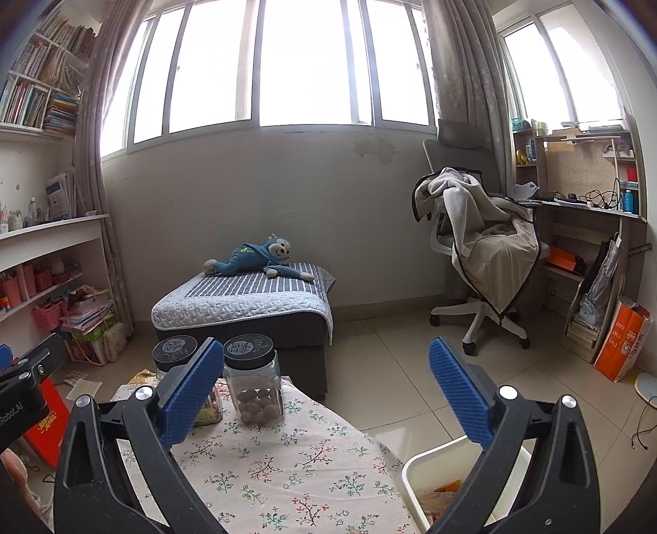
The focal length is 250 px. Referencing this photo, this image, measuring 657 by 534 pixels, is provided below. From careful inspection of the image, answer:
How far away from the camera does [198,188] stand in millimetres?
1100

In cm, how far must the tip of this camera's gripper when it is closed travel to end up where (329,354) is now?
101.7

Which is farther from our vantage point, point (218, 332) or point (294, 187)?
point (294, 187)

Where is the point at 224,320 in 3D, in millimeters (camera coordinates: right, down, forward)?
(-292, 143, 658)

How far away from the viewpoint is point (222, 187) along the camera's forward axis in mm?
1123

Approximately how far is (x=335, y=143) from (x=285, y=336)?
967 mm

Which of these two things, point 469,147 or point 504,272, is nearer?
point 504,272

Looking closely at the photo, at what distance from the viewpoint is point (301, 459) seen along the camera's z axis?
1.079 feet

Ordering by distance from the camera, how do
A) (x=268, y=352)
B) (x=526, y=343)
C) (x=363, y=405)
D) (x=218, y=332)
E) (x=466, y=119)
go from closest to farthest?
(x=268, y=352) → (x=218, y=332) → (x=363, y=405) → (x=526, y=343) → (x=466, y=119)

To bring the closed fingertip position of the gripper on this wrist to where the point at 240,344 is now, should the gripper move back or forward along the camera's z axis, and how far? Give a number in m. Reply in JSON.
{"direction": "forward", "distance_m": 0.291}

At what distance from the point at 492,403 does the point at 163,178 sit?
1434mm

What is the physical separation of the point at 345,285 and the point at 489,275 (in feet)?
2.47

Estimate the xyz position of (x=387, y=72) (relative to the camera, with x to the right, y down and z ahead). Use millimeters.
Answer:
(342, -1154, 1134)

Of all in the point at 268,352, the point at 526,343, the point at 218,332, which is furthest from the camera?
the point at 526,343

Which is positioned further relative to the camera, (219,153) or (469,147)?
(469,147)

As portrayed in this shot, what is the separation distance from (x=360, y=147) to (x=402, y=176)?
27.6cm

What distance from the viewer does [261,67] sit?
101.1 centimetres

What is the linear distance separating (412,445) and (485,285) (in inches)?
23.96

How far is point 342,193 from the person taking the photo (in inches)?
48.80

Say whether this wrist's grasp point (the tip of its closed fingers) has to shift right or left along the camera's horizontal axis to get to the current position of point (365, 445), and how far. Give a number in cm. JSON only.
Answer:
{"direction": "right", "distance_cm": 6.0}

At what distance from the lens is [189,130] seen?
1016 millimetres

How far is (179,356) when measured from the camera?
0.35 meters

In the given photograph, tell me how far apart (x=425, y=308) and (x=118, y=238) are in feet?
6.10

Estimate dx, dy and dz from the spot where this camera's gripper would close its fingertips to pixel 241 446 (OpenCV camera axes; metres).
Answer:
(-0.155, 0.273, 0.215)

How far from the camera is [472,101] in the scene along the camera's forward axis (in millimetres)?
1088

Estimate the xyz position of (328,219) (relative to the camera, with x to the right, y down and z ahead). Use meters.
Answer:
(-0.003, -0.247, 1.259)

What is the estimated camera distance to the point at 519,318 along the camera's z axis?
3.910 feet
